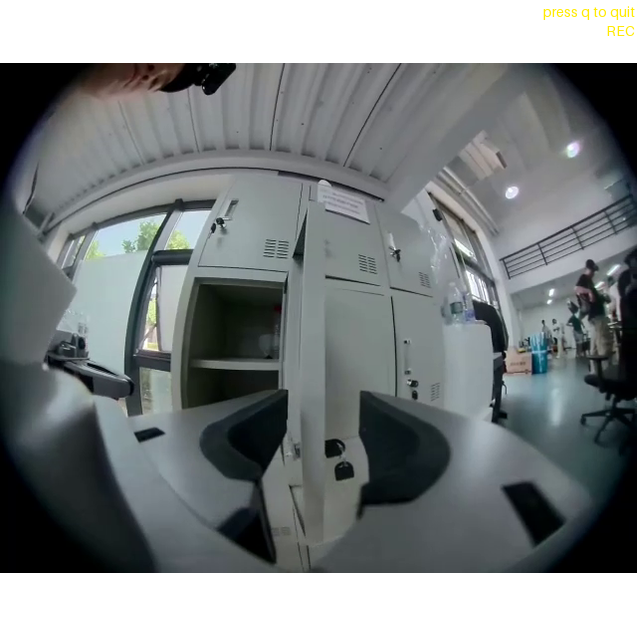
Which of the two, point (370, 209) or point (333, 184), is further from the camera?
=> point (333, 184)
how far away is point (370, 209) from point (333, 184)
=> 1055 millimetres
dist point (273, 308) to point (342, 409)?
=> 511 millimetres
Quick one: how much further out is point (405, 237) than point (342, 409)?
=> 213 millimetres
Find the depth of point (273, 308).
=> 678 millimetres
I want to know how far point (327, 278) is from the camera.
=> 414 millimetres
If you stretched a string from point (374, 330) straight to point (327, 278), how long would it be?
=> 201 millimetres
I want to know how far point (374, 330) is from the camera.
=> 421 millimetres
